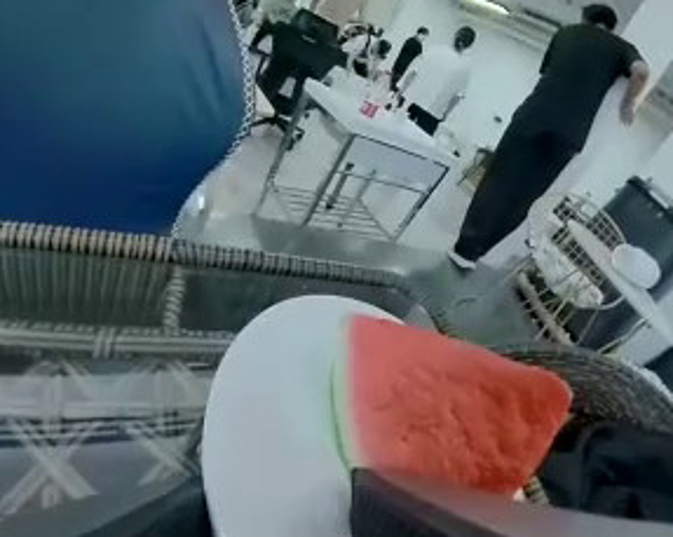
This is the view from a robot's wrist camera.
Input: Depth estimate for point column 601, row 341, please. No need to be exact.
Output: about 193 cm
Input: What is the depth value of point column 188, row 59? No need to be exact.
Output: about 33 cm
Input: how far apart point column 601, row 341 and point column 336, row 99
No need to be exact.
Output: about 203 cm
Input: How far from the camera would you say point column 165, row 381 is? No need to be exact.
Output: about 13 cm
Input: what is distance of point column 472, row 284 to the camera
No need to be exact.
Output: about 202 cm
